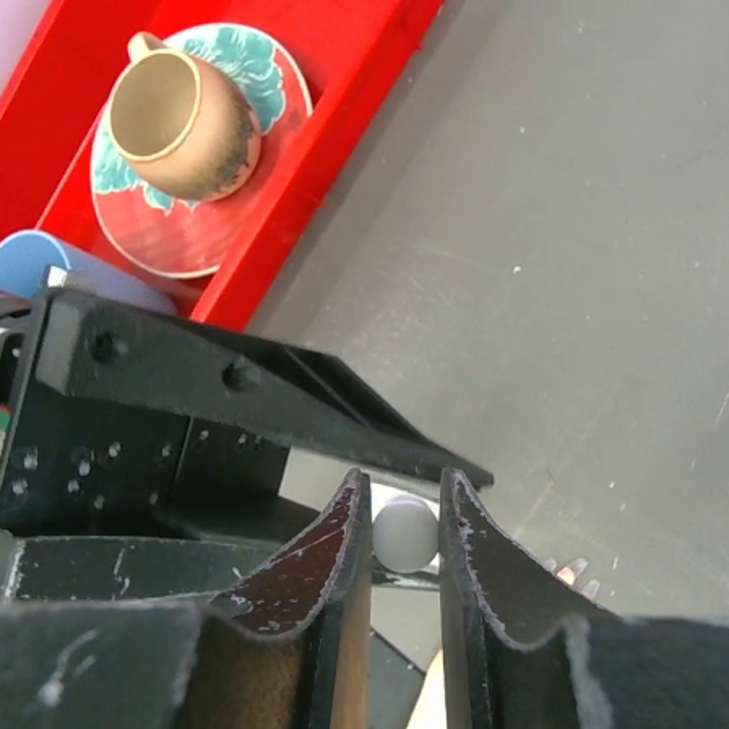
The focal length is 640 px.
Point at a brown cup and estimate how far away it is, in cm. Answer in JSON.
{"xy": [194, 106], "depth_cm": 48.3}
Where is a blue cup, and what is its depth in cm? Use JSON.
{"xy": [17, 263], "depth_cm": 45.6}
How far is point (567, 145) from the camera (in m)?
0.467
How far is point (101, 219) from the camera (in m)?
0.550
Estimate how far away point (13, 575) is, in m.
0.142
